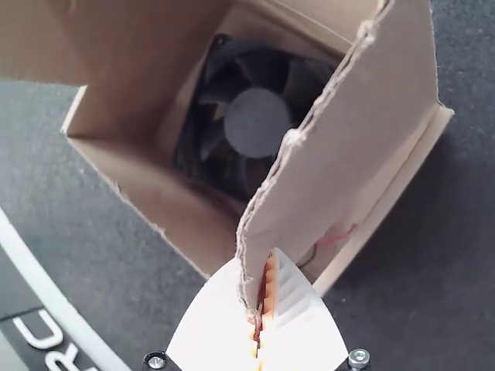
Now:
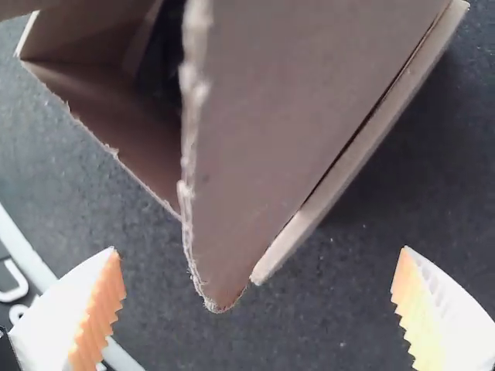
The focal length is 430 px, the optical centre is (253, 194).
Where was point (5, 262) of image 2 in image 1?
[39, 312]
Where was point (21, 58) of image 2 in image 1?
[68, 134]
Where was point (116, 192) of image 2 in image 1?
[152, 257]
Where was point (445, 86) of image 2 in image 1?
[441, 165]
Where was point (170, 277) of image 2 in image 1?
hidden
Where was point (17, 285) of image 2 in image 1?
[52, 334]
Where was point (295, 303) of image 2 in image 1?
hidden
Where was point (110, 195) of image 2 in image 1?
[147, 259]
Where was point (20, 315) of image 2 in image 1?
[56, 361]
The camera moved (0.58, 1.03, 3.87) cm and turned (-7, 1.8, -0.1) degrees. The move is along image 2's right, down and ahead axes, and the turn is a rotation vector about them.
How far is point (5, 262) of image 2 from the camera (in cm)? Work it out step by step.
In image 1: (39, 312)
Lens distortion: too large to triangulate
Depth ~ 35.0 cm
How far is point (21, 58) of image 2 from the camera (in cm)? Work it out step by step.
In image 1: (68, 134)
Lens distortion: too large to triangulate
Depth ~ 18.4 cm
